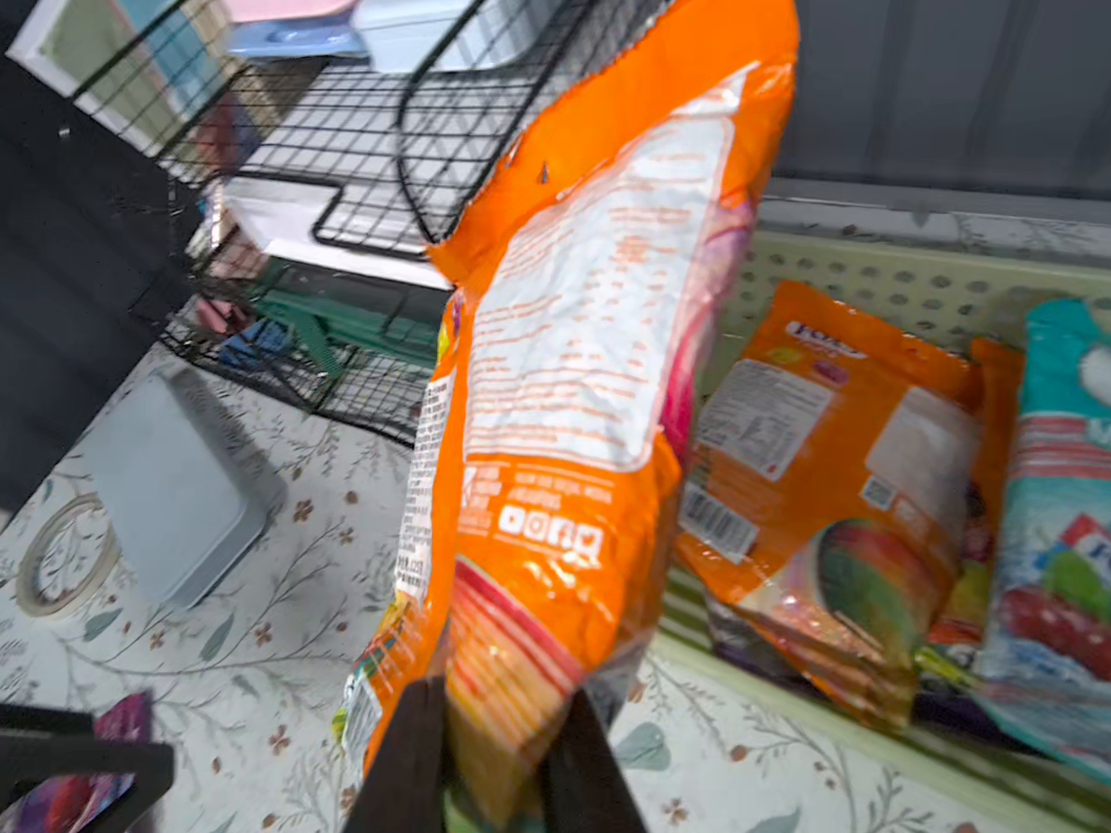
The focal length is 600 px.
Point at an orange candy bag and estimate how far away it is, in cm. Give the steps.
Location: (835, 441)
Edges: (776, 647), (889, 323)
Apparent size = √((889 - 776)² + (647 - 323)²) = 343 px
Physical size ≈ 16.9 cm
Distance from the camera = focal length · physical size / apparent size = 600 · 16.9 / 343 = 29.6 cm
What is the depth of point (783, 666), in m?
0.26
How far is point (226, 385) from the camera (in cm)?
53.0
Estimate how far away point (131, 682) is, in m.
0.40
